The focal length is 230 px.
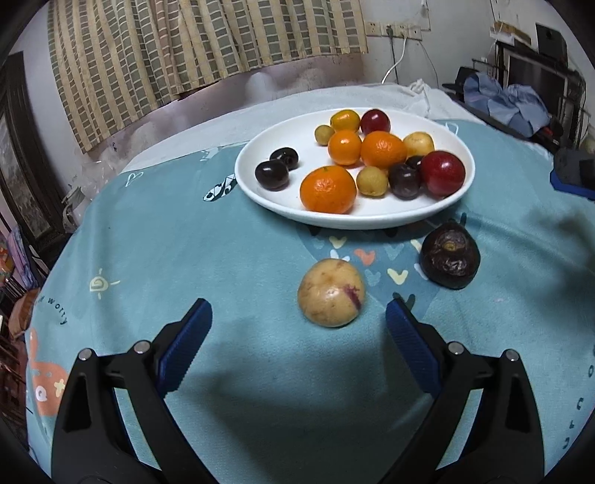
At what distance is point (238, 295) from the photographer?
15.6 centimetres

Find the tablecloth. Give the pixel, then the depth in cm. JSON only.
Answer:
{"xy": [186, 242], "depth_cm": 20.7}

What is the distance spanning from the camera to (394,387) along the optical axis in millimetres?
96

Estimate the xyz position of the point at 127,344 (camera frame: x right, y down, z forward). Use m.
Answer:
(-0.136, 0.087, 0.131)

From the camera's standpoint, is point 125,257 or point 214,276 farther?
point 125,257

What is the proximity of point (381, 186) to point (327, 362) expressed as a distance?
0.466 feet

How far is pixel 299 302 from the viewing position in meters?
0.129

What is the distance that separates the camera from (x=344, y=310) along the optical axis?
4.55 inches

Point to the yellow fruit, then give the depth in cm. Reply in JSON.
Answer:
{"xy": [331, 293], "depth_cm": 11.7}

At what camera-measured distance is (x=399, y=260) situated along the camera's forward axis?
0.490 ft

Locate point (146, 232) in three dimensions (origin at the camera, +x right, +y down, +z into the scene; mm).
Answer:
(-182, -5, 235)

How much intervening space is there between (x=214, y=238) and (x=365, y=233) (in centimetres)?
13.3

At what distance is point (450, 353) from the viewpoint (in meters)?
0.061

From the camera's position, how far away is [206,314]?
0.331 ft

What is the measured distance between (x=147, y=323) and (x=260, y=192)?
15.4cm

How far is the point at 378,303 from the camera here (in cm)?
13.2

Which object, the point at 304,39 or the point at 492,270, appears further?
the point at 304,39

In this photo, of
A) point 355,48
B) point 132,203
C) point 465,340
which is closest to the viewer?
point 465,340

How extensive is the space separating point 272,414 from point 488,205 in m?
0.243
